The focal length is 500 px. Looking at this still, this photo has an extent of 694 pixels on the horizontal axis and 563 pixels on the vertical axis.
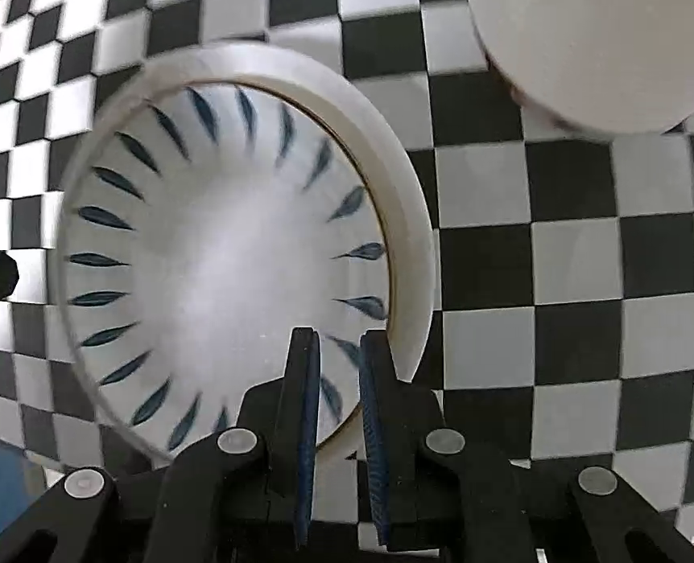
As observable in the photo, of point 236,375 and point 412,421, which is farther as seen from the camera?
point 236,375

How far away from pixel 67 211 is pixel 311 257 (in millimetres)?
135

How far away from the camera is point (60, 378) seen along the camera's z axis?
299 mm

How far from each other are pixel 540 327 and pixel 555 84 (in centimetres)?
11.3

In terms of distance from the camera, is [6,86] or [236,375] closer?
[236,375]

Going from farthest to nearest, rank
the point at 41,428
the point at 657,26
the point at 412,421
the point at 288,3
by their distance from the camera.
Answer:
the point at 41,428
the point at 288,3
the point at 657,26
the point at 412,421

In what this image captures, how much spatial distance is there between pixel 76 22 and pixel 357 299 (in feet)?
0.949

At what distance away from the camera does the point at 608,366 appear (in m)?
0.214

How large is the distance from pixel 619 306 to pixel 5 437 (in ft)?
1.434

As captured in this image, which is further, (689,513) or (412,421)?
(689,513)

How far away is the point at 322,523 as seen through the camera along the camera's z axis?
0.256 m

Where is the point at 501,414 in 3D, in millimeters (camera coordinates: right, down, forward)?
(74, 67, 229)

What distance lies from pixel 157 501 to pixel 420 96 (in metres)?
0.214

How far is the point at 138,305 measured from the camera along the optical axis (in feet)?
0.825

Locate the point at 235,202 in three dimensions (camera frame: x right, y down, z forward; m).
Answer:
(-0.054, -0.037, 0.234)

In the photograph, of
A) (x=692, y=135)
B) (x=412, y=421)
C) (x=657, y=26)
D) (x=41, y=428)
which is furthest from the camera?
(x=41, y=428)

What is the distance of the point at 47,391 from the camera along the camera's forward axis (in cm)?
30.4

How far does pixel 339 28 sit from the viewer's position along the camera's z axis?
0.237m

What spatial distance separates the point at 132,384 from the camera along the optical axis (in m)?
0.245

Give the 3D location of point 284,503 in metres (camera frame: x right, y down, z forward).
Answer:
(-0.009, 0.034, 0.069)

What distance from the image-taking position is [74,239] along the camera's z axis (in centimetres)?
23.7

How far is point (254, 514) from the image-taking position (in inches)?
2.65

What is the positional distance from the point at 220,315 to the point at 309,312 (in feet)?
0.163
